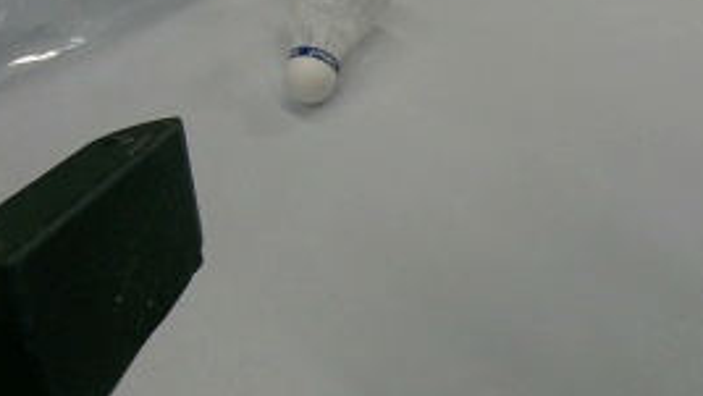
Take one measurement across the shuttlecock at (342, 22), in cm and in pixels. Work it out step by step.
Physical size ≈ 4.7 cm
Opposite edges: (289, 22), (376, 22)
Size in the image = 376 − 289 = 87 px
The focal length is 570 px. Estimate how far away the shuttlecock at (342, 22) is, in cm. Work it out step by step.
Depth = focal length × physical size / size in the image = 570 × 4.7 / 87 = 30.8 cm
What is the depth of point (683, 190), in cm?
25.3
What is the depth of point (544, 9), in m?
0.356
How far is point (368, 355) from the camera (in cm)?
20.2
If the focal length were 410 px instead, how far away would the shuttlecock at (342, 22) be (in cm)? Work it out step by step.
Depth = focal length × physical size / size in the image = 410 × 4.7 / 87 = 22.1 cm
